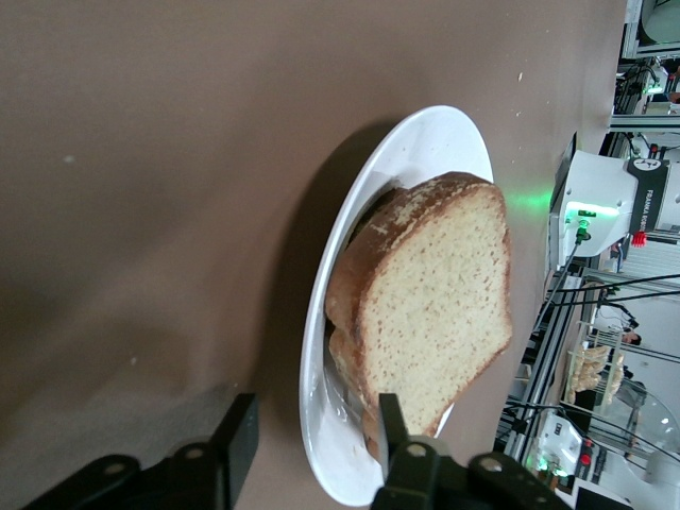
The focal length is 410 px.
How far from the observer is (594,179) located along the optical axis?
0.695 meters

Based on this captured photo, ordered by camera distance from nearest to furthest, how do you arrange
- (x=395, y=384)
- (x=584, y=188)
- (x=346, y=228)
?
(x=346, y=228)
(x=395, y=384)
(x=584, y=188)

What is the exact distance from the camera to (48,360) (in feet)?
0.362

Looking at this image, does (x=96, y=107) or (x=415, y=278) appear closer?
(x=96, y=107)

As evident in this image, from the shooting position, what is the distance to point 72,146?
0.350 feet

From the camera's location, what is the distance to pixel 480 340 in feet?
0.757

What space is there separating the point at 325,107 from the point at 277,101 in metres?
0.030

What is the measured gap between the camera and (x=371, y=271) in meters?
0.155

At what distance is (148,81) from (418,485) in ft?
0.429

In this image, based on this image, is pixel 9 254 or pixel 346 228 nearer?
pixel 9 254

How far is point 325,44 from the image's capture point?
17.7cm

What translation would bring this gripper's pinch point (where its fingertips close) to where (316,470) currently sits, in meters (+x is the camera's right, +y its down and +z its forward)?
(-0.001, 0.023, 0.001)

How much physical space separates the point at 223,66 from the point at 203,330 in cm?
9.3

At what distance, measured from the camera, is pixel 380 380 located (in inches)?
7.04

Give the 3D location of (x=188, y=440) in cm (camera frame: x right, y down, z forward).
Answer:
(-5.8, 6.7, 15.2)

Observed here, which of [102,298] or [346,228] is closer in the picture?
[102,298]

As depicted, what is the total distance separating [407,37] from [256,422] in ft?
0.696

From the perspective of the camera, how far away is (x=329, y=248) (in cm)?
15.1

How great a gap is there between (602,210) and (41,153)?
0.780 metres

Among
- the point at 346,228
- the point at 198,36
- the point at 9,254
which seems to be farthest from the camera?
the point at 346,228

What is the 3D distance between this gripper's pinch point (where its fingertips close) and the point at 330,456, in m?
0.036

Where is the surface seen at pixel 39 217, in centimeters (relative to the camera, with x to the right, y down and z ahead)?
(-7.7, -1.1, 10.3)

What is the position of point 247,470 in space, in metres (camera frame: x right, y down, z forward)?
(-0.035, 0.076, 0.147)

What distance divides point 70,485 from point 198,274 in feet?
0.226

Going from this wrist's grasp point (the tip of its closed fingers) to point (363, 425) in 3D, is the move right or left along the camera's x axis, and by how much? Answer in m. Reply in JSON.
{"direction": "right", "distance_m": 0.021}

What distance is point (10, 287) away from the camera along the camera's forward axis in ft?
0.330

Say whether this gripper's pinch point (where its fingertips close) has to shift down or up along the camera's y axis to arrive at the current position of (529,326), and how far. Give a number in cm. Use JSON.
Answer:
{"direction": "down", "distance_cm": 5.8}
